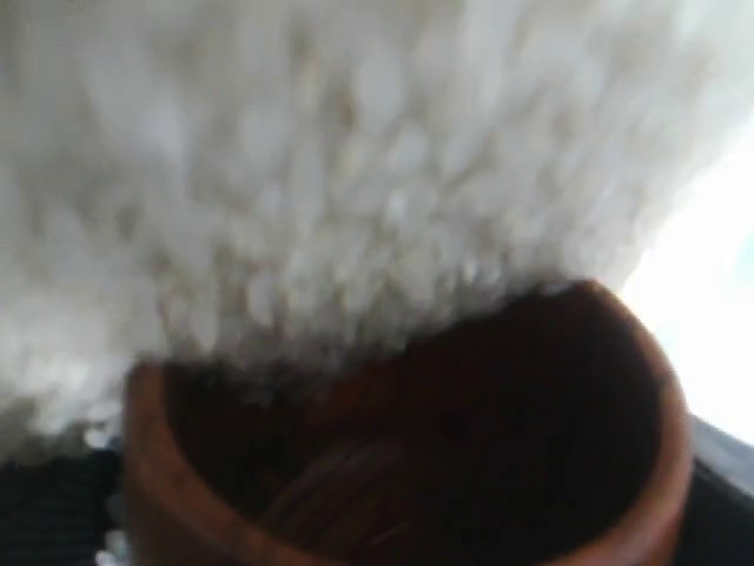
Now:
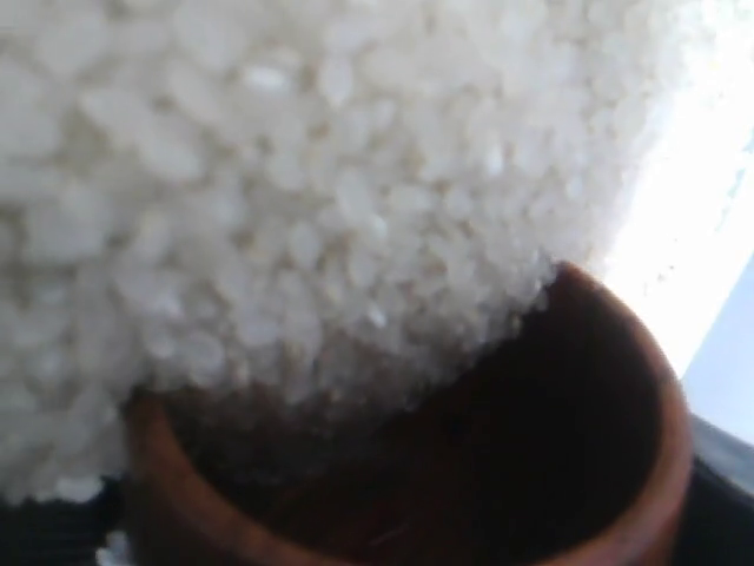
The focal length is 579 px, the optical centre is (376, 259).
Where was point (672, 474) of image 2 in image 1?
on the gripper
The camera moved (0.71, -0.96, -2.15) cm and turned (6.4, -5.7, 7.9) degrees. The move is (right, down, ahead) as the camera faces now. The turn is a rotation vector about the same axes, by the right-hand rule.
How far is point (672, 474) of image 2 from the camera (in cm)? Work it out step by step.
Match in image 1: it moves with the camera, so can't triangulate
Depth by eye ≈ 7.0 cm
